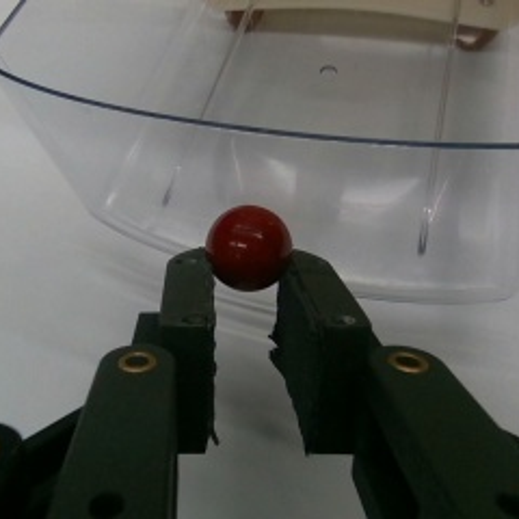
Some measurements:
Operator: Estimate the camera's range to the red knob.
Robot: Approximately 9.5 cm.
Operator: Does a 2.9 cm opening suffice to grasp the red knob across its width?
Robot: Yes.
